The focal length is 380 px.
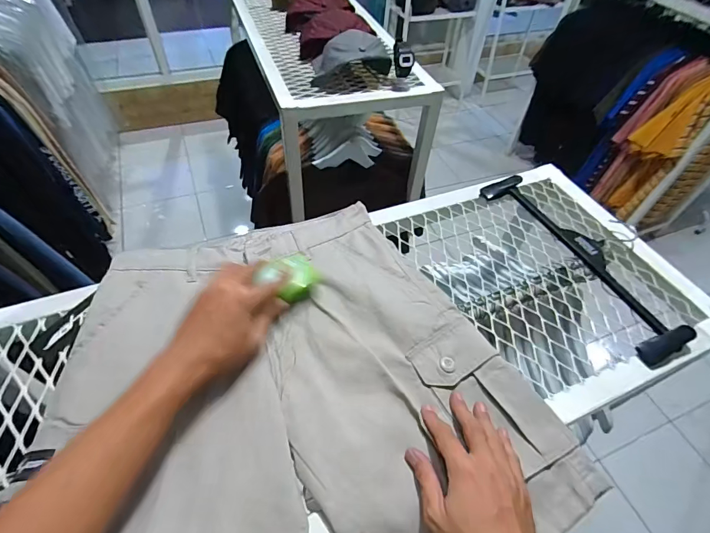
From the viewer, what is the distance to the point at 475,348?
46.2cm

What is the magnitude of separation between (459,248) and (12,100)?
1540mm

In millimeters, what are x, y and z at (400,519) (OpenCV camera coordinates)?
(44, 241, 362)

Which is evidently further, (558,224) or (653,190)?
(653,190)

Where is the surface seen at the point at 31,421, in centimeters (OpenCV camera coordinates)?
(-34.3, 16.4, 40.2)

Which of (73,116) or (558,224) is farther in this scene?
(73,116)

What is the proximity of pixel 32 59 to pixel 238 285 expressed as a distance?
1.660 metres

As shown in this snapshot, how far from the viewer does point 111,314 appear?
1.516 feet

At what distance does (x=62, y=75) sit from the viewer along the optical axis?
165.1 centimetres

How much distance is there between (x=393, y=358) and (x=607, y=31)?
2215 millimetres

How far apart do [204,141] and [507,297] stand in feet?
7.854

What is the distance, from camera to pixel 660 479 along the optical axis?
4.645 ft

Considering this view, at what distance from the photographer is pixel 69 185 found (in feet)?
4.641

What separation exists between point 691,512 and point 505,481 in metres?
1.625

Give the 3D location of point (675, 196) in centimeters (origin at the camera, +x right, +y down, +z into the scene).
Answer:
(162.0, -35.3, 191.6)

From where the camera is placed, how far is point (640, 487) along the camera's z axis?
1376 mm

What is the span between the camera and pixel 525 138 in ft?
7.756

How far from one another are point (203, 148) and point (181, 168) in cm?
20.0

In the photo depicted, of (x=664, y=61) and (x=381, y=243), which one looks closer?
(x=381, y=243)

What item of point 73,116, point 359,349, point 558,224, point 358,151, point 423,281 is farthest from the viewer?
point 73,116

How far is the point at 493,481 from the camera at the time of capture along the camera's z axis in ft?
1.101

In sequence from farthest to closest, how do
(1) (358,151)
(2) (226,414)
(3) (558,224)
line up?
(1) (358,151), (3) (558,224), (2) (226,414)

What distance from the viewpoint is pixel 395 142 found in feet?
3.939
